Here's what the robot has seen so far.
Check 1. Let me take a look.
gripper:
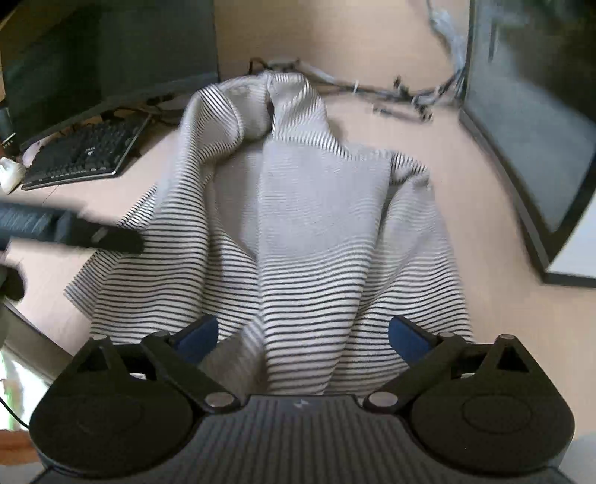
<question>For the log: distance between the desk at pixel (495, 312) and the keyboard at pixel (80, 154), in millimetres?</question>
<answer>~615 millimetres</answer>
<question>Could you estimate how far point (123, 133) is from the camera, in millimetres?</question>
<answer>~351 millimetres</answer>
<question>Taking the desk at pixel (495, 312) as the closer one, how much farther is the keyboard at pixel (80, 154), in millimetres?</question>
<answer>~199 millimetres</answer>
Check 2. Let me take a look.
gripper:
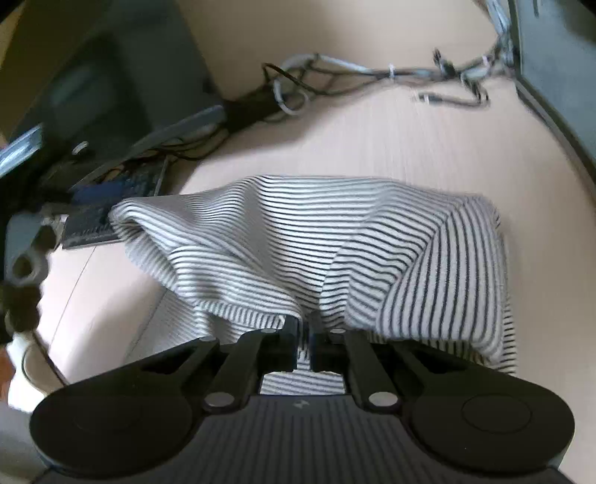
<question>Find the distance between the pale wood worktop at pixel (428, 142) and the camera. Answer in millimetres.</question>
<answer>~262 millimetres</answer>
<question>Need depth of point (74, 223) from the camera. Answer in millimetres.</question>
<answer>~495 millimetres</answer>
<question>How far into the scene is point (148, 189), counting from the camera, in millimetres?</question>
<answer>~358 millimetres</answer>
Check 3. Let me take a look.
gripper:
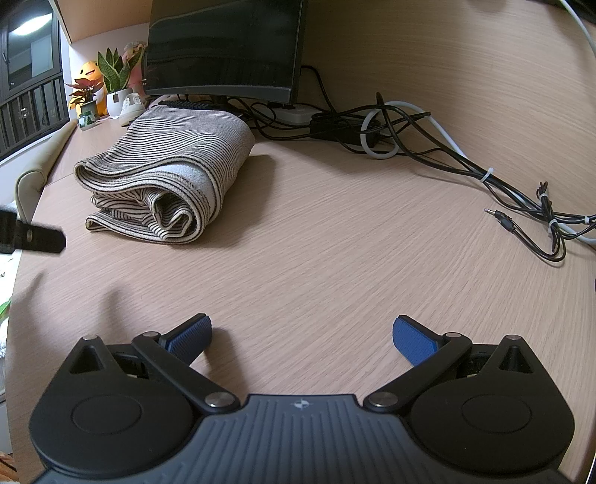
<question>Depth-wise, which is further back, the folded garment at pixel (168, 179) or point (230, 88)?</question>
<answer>Point (230, 88)</answer>
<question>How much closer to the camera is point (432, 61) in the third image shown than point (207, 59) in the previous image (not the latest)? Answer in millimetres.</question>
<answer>111 millimetres</answer>
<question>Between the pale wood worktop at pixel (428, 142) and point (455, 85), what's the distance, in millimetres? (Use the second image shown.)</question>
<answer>~145 millimetres</answer>
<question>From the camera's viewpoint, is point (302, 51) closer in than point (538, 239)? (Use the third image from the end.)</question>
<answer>No</answer>
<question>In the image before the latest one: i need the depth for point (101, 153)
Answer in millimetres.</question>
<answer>~359 millimetres</answer>
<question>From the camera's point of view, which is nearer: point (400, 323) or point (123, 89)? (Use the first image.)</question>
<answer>Point (400, 323)</answer>
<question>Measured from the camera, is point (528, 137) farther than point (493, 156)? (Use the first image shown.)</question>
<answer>No</answer>
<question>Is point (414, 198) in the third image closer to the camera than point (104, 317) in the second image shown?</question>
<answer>Yes</answer>
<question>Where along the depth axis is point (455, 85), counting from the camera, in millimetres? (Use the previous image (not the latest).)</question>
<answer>~297 millimetres</answer>
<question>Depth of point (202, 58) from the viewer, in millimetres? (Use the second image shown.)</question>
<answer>~210 millimetres</answer>
